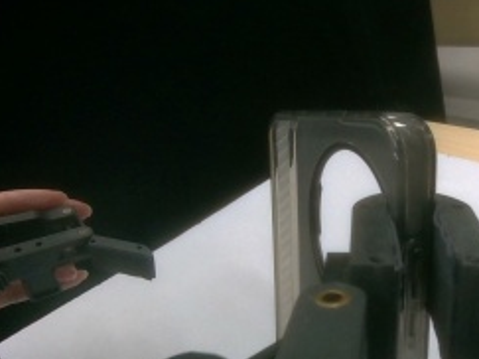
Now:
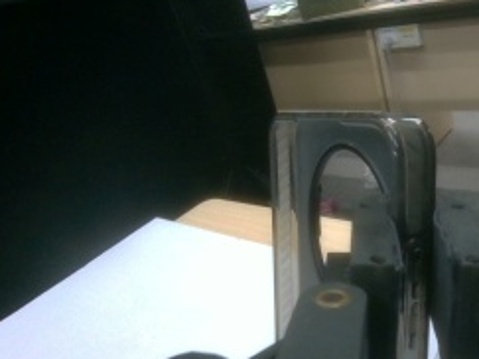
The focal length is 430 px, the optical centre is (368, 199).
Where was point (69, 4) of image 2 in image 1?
out of view
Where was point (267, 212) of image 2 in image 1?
[470, 132]
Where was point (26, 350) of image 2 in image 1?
[243, 244]
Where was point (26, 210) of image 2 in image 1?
[204, 124]
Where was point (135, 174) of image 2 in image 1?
[292, 100]
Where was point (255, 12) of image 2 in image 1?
out of view
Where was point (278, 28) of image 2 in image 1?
out of view
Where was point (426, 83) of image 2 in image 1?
out of view
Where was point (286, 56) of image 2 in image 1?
out of view
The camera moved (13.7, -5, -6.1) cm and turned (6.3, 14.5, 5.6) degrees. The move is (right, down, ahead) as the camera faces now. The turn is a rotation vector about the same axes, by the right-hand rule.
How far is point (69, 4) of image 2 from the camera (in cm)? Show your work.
Match in image 1: out of view, so can't triangulate
Depth ≈ 118.8 cm
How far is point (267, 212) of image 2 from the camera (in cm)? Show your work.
Match in image 1: (470, 132)
Lens distortion: small
Without the rotation = (470, 132) rotated by (-6.3, -14.5, -5.6) degrees = (354, 177)
Shift in x = 354 − 267 = 87 px
Pixels from centre = 354 − 368 = -14 px
Depth = (focal length × move right − pixels from centre × move ahead) / shift = (430 × 13.7 − (-14) × (-6.1)) / 87 = (5891 − 85.4) / 87 = 5805.6 / 87 = 66.7 cm
